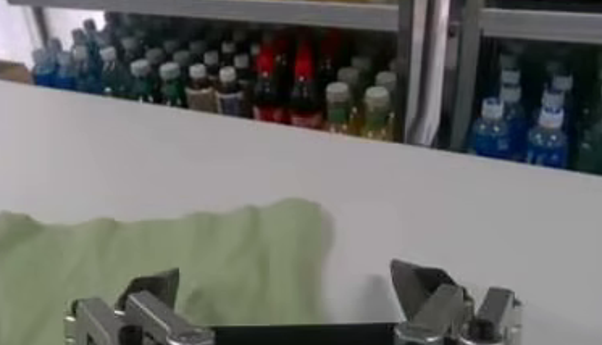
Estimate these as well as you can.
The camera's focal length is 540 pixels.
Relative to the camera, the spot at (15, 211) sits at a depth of 28.8 centimetres.
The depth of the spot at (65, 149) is 34.5 centimetres.
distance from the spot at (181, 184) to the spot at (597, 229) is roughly 21.1 centimetres
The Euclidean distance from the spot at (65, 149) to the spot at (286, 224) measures 17.3 centimetres.
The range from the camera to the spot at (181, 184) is 30.2 centimetres.
